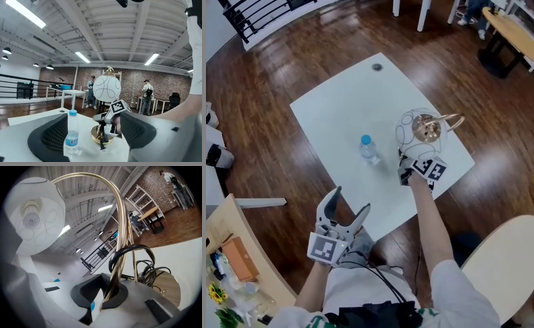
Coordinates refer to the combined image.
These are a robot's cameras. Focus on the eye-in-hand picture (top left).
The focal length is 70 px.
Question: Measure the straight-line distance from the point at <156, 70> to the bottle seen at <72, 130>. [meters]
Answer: Approximately 5.156 meters.

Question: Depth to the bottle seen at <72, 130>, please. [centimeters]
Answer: Depth: 22.3 centimeters.

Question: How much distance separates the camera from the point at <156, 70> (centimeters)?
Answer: Approximately 369.3 centimeters.

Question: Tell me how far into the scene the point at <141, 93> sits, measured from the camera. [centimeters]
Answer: Somewhere near 381.2 centimeters.

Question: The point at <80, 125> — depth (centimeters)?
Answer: I'd say 50.1 centimeters.

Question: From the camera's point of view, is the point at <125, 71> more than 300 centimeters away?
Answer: yes

